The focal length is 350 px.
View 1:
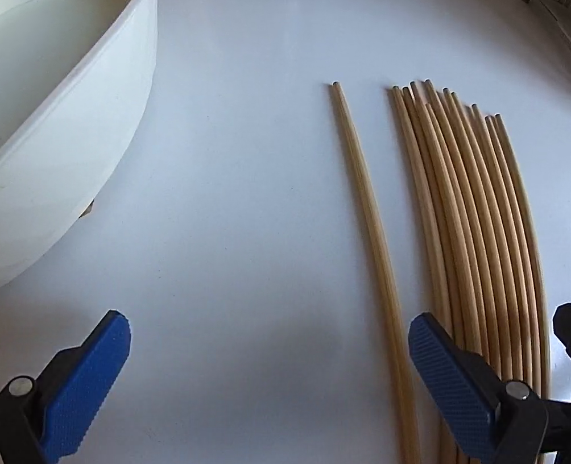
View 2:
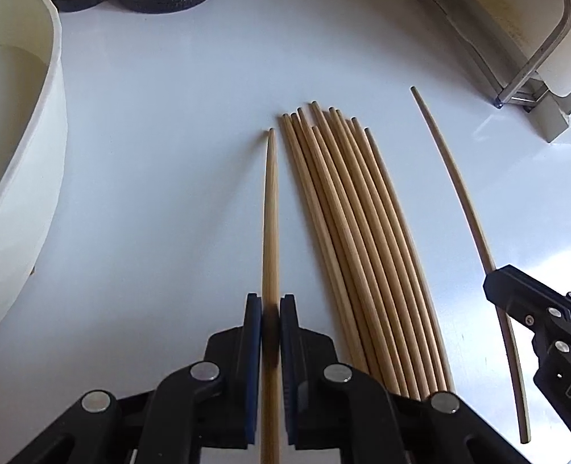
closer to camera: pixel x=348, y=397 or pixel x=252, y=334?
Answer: pixel x=348, y=397
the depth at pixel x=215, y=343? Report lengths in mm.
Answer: 95
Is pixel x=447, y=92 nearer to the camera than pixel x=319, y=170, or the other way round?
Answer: pixel x=319, y=170
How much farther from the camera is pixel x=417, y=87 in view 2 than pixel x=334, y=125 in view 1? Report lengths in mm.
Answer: 105
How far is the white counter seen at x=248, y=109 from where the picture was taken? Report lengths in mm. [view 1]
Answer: 186
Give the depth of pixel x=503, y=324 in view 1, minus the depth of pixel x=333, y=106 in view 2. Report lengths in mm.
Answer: -105
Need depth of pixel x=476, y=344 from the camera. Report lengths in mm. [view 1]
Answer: 138
